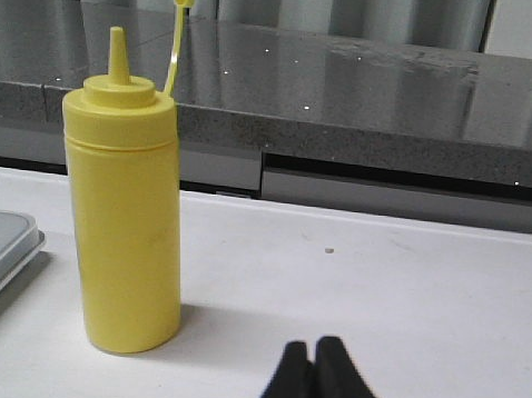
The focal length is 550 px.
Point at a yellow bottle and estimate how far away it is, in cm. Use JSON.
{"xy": [119, 121], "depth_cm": 29.1}
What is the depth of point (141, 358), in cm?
35.8
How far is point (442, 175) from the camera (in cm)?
55.4
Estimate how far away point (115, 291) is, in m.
0.337
